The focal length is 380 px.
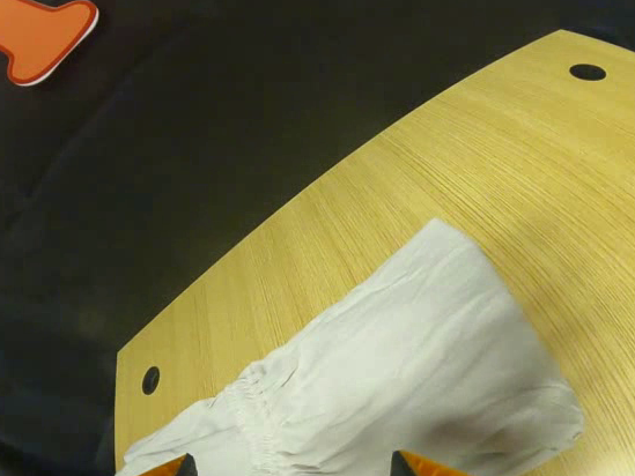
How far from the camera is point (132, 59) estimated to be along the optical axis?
12.61 inches

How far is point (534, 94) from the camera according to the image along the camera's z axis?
1.286 feet

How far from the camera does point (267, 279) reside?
1.731 feet

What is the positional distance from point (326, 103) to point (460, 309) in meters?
0.341

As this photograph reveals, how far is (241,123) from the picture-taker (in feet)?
1.442

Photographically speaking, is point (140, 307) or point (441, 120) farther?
point (140, 307)

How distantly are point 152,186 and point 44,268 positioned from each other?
9.54 inches

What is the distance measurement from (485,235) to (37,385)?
2.988ft

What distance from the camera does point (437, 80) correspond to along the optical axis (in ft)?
1.575

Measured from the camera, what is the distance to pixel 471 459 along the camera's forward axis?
202mm

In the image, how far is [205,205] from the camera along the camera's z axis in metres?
0.519

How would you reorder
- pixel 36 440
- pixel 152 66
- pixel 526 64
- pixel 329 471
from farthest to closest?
pixel 36 440, pixel 526 64, pixel 152 66, pixel 329 471

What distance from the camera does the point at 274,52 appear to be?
0.380m

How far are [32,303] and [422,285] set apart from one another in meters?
0.627

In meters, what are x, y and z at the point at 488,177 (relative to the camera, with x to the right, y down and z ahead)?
(0.189, -0.083, 0.377)

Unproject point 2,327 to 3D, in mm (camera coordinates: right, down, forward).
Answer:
(-605, 163, 503)

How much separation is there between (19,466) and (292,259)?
2.575 feet

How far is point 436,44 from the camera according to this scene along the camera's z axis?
0.431m

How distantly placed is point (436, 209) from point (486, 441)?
278 millimetres

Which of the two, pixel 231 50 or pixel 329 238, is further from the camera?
pixel 329 238

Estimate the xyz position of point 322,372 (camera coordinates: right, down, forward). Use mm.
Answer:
(6, 143, 326)

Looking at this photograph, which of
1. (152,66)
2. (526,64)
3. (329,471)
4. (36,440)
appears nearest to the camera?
(329,471)

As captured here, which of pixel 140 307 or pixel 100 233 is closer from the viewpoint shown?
pixel 100 233
